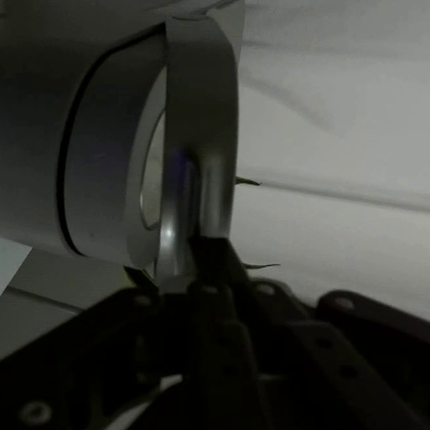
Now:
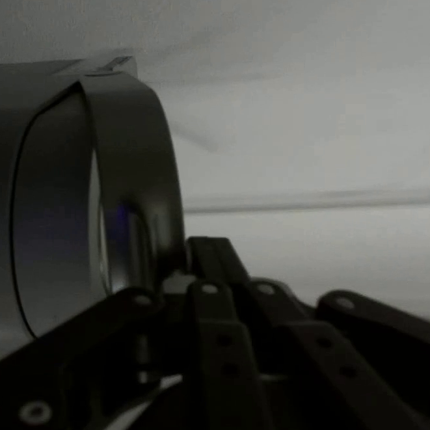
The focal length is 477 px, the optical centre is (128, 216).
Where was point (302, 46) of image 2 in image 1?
out of view
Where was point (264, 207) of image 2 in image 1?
[363, 199]
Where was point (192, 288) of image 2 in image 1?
on the gripper
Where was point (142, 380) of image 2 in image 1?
on the gripper
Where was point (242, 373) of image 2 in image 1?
on the gripper
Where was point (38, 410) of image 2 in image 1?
on the gripper
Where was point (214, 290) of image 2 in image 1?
on the gripper
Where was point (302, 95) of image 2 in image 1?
out of view
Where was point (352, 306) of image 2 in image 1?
on the gripper
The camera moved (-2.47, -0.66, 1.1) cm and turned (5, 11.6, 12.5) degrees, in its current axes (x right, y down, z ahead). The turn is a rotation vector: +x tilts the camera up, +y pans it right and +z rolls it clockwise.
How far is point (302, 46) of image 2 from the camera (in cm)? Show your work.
In image 1: out of view, so can't triangulate
Depth ≈ 63.2 cm
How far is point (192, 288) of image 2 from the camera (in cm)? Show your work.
In image 1: it moves with the camera, so can't triangulate
Depth ≈ 12.9 cm
